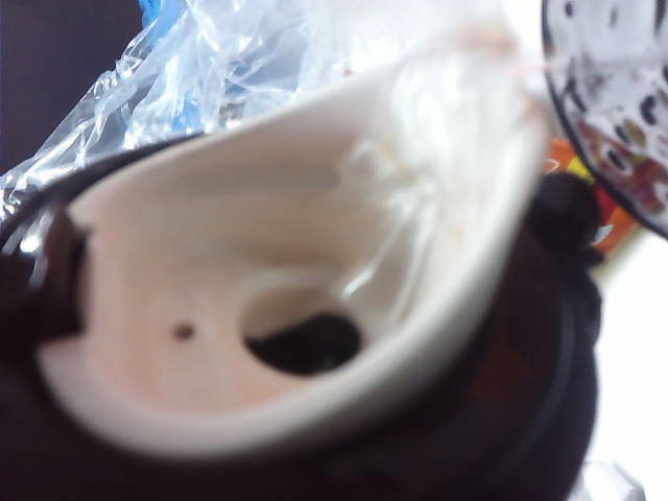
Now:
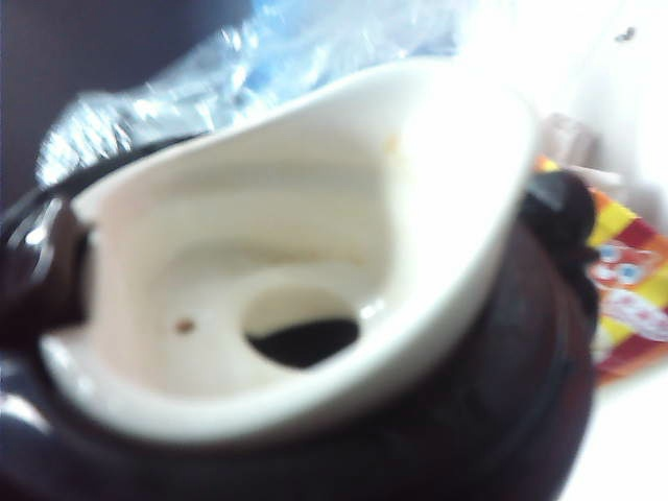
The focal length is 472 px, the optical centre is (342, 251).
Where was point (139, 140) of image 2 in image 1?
hidden
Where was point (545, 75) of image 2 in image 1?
[415, 15]
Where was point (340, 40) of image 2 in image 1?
[189, 49]
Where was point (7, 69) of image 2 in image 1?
out of view
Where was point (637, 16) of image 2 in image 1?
out of view
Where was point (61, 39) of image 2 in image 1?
out of view
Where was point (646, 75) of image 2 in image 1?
out of view
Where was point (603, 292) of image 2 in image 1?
hidden
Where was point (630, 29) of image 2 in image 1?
out of view
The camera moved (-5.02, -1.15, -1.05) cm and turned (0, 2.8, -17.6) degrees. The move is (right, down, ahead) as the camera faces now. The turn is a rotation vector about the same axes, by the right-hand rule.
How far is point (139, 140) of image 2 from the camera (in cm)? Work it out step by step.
Same point in image 1: hidden, so can't triangulate
Depth by eye ≈ 25.7 cm
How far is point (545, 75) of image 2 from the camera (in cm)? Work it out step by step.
Same point in image 1: (415, 15)
Lens distortion: small
Without the rotation = (415, 15) rotated by (0, -2.8, 17.6) degrees = (459, 47)
Parallax in x = 459 - 545 = -86 px
Pixels from centre = 459 - 342 = 117 px
Depth = (focal length × move right - pixels from centre × move ahead) / parallax = (472 × (-5.02) - 117 × (-1.05)) / (-86) = (-2369.44 - (-122.85)) / (-86) = -2246.59 / (-86) = 26.1 cm
